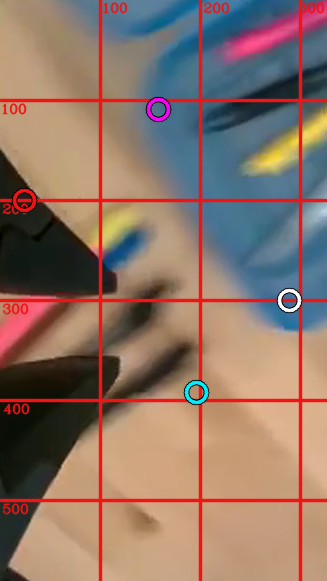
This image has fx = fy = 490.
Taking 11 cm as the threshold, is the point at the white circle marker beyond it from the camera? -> Yes.
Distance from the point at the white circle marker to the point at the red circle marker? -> I get 21.2 cm.
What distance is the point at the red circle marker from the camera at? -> 6.6 cm.
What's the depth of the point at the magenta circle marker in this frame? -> 21.8 cm from the camera.
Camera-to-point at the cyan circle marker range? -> It's 28.6 cm away.
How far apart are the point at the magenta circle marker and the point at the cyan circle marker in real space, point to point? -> Looks like 15.7 cm.
